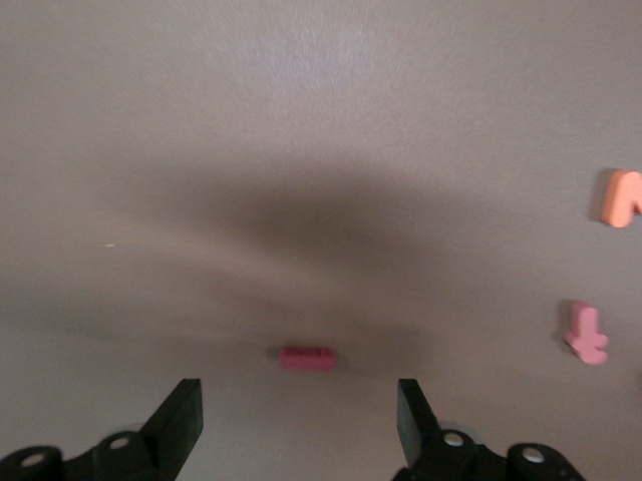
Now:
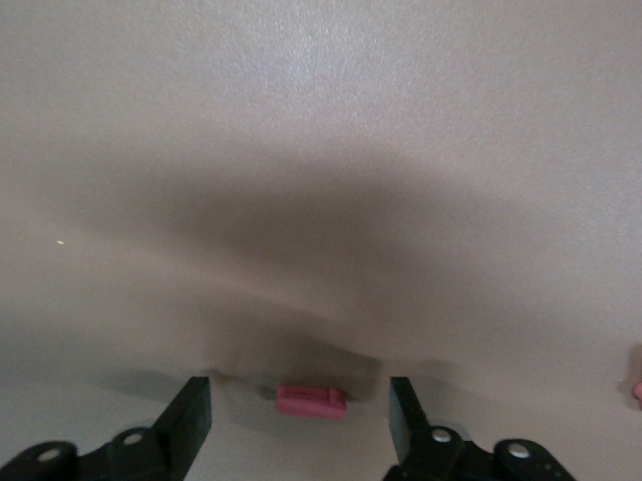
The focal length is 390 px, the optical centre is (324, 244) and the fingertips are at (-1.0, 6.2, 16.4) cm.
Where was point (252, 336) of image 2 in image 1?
[256, 307]
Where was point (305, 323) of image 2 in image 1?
[299, 296]
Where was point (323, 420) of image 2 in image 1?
[314, 373]
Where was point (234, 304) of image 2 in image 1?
[241, 282]
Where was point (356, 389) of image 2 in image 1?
[343, 347]
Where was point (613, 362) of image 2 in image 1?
[545, 315]
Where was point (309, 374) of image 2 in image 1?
[304, 337]
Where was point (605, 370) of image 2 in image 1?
[540, 322]
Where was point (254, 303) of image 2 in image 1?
[257, 281]
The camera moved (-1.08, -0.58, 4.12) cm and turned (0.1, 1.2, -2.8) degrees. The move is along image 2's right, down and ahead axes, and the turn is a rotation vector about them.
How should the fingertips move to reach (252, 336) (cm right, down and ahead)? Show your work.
Same point in image 1: (256, 307)
Lens distortion: small
Without the rotation = (256, 307) rotated by (-0.1, -1.2, 2.8) degrees = (245, 304)
Parallax in y = 304 − 336 = -32 px
Pixels from centre = 304 − 244 = 60 px
Depth = (focal length × move down − pixels from centre × move ahead) ÷ parallax = (390 × (-0.58) − 60 × 4.12) ÷ (-32) = (-226.2 − 247.2) ÷ (-32) = -473.4 ÷ (-32) = 14.8 cm
Right of the camera = (x − centre x) × depth ÷ focal length = (252 − 324) × 14.8 ÷ 390 = -2.7 cm
Down from the camera = (y − centre y) × depth ÷ focal length = (336 − 244) × 14.8 ÷ 390 = 3.5 cm
From the fingertips = (right, down, depth) − fingertips = (-2.7, 3.5, 14.8) − (-1.0, 6.2, 16.4) = (-1.7, -2.7, -1.6) cm
Would the fingertips close on that exact spot? no
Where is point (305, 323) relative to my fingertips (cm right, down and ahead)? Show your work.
Same point in image 1: (299, 296)
Lens distortion: small
Without the rotation = (299, 296) rotated by (-0.1, -1.2, 2.8) degrees = (288, 295)
Parallax in y = 295 − 323 = -28 px
Pixels from centre = 295 − 244 = 51 px
Depth = (focal length × move down − pixels from centre × move ahead) ÷ parallax = (390 × (-0.58) − 51 × 4.12) ÷ (-28) = (-226.2 − 210.12) ÷ (-28) = -436.32 ÷ (-28) = 15.6 cm
Right of the camera = (x − centre x) × depth ÷ focal length = (305 − 324) × 15.6 ÷ 390 = -0.8 cm
Down from the camera = (y − centre y) × depth ÷ focal length = (323 − 244) × 15.6 ÷ 390 = 3.2 cm
From the fingertips = (right, down, depth) − fingertips = (-0.8, 3.2, 15.6) − (-1.0, 6.2, 16.4) = (0.2, -3.0, -0.8) cm
Would the fingertips close on that exact spot? no
